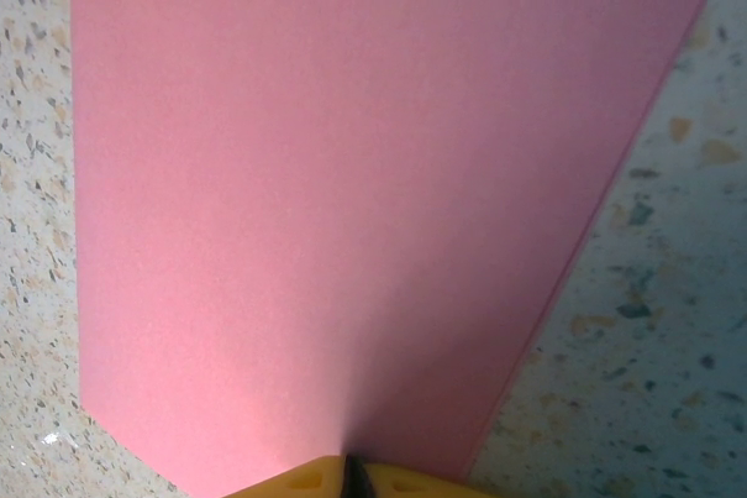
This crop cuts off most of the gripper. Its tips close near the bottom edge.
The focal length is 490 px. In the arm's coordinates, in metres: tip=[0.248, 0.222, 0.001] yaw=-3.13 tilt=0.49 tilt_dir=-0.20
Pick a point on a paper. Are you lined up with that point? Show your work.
Paper: pixel (327, 223)
Going straight down, the gripper lands at: (362, 478)
Offset right in the picture ≈ -0.005 m
Offset up in the picture ≈ 0.050 m
Picture right, in the arm's axes = (cos(yaw), sin(yaw)) = (cos(-3.13), sin(-3.13)) = (-1.000, -0.012)
Picture up, in the arm's axes = (-sin(yaw), cos(yaw)) = (0.012, -1.000)
Move = offset right × picture right + offset up × picture up = -0.005 × (-1.000, -0.012) + 0.050 × (0.012, -1.000) = (0.006, -0.050) m
New position = tip + move = (0.248, 0.222) + (0.006, -0.050) = (0.254, 0.172) m
Length of the move = √(0.006² + (-0.050)²) = 0.050 m
Lined up (within 0.02 m)? 0.050 ≥ 0.02, so no
